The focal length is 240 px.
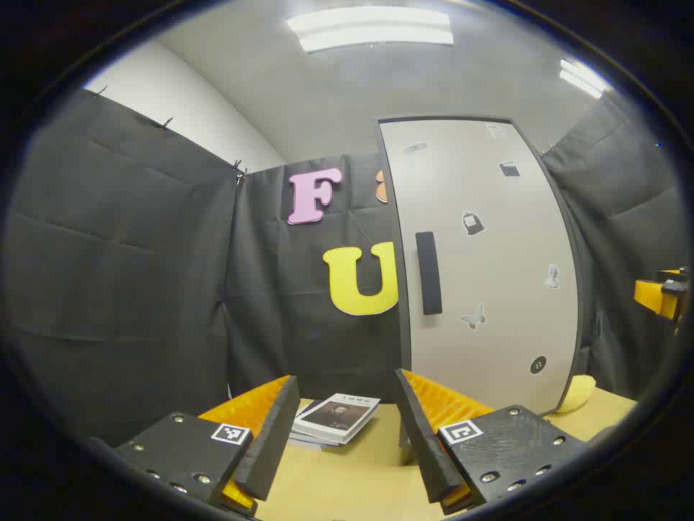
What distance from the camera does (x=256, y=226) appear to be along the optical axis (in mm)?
1101

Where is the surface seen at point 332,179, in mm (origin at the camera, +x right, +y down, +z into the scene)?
(-71, -472, 1112)

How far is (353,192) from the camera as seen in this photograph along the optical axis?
107.5 centimetres

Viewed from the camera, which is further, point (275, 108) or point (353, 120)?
point (353, 120)

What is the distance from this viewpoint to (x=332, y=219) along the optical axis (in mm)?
1052

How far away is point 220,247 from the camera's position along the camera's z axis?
3.365 feet

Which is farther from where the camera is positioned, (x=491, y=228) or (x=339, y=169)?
(x=339, y=169)

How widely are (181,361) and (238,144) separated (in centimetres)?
196.0

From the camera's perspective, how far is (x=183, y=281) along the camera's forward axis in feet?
2.56

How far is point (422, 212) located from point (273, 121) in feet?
7.71

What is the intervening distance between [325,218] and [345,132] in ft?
5.89

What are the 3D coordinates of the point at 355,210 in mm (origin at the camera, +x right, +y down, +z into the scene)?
(39, -259, 1042)

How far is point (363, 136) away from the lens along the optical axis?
2.27 metres

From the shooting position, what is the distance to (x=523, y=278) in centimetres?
31.4

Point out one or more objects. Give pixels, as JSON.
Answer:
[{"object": "wooden table", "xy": [353, 485]}]

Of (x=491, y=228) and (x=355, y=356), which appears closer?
(x=491, y=228)

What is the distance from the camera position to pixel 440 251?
376mm

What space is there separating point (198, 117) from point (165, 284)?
1.44m
